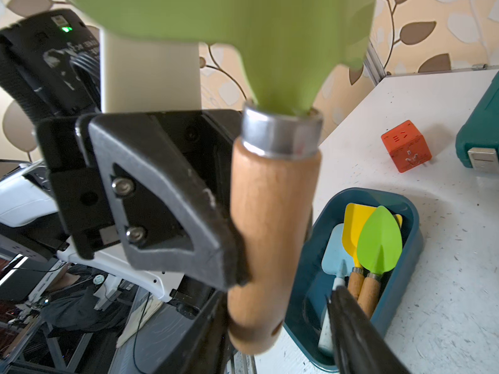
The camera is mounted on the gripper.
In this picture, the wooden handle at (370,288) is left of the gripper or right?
Right
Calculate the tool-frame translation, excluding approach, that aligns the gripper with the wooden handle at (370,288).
0.131 m right; 0.170 m down
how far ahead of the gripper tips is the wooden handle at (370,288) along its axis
0.141 m
